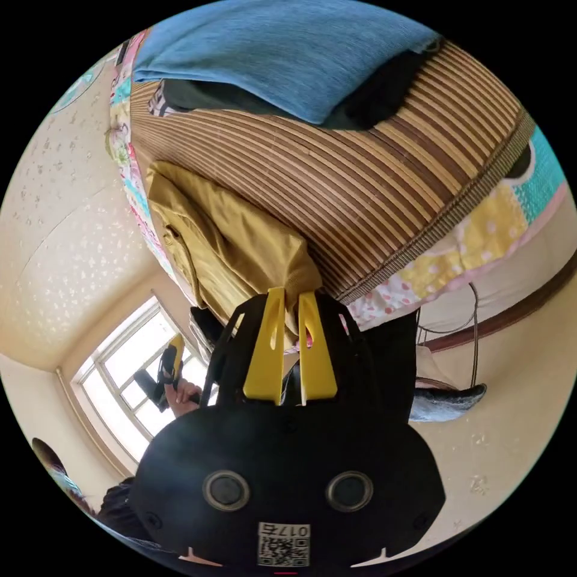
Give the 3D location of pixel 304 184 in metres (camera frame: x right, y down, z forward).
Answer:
(0.014, -0.088, 0.118)

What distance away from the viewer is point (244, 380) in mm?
63

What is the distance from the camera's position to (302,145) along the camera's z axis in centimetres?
9.6

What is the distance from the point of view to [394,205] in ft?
0.286

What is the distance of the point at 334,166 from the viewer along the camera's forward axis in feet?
0.312

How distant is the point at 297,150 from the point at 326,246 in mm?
83

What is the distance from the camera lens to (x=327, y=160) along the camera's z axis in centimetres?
9.4

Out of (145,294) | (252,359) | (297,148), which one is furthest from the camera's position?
(145,294)

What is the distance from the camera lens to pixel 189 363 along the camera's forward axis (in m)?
1.715

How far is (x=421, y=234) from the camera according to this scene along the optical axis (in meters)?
0.087

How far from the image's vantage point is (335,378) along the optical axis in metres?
0.064

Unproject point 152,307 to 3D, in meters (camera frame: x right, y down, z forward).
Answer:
(-1.633, 0.159, 1.671)

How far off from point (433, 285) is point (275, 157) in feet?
0.559

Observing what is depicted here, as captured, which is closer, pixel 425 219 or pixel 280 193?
pixel 425 219

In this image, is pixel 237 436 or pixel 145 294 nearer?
pixel 237 436

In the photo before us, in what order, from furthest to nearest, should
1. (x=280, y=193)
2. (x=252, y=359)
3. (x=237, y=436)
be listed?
(x=280, y=193)
(x=252, y=359)
(x=237, y=436)

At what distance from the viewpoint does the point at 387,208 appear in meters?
0.092

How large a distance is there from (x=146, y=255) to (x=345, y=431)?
86.36 inches

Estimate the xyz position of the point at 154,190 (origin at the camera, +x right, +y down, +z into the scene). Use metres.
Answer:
(-0.263, -0.206, 0.235)

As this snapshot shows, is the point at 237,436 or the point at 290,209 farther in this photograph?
the point at 290,209

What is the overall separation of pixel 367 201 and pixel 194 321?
1051 millimetres

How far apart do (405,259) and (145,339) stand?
236.8 cm

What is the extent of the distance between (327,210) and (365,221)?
30mm
